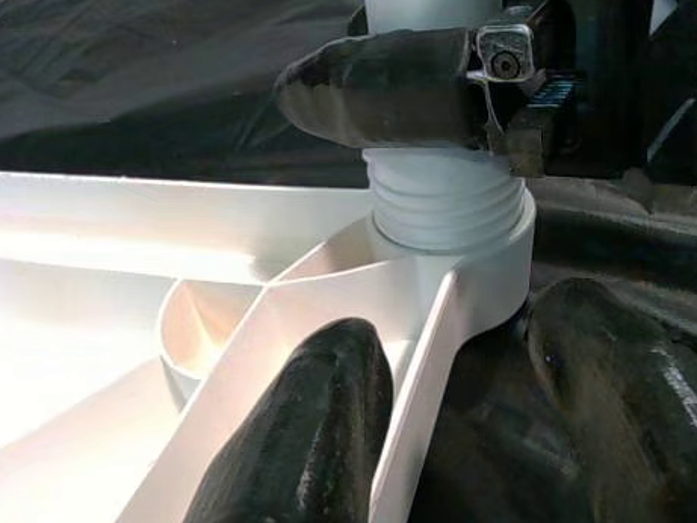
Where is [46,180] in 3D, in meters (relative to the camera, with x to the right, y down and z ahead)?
(-0.111, -0.030, 0.237)

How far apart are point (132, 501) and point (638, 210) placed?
184mm

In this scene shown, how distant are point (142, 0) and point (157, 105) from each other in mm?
175

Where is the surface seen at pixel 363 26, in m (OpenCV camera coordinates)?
(0.005, -0.067, 0.173)

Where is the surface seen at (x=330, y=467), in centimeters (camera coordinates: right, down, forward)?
(-0.2, 2.2, 6.5)

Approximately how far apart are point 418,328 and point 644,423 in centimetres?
11.8

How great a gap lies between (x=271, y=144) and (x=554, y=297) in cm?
20.7

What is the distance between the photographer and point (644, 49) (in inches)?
4.48

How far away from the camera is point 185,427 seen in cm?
13.7

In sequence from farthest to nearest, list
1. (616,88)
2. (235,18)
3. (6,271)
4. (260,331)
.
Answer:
(235,18) > (6,271) > (260,331) > (616,88)

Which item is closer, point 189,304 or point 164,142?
point 189,304

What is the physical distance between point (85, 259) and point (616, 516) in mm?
215

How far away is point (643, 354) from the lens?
2.72 inches

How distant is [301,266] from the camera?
18.0cm

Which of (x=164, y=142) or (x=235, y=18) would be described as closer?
(x=164, y=142)

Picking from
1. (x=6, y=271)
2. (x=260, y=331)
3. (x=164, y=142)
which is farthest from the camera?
(x=164, y=142)

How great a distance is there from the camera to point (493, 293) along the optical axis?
181mm

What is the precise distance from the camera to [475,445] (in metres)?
0.159

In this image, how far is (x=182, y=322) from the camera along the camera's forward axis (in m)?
0.187

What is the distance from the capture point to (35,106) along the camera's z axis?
349 mm

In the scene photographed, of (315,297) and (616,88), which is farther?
(315,297)

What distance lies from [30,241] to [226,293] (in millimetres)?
110

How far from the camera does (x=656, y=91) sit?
113 mm
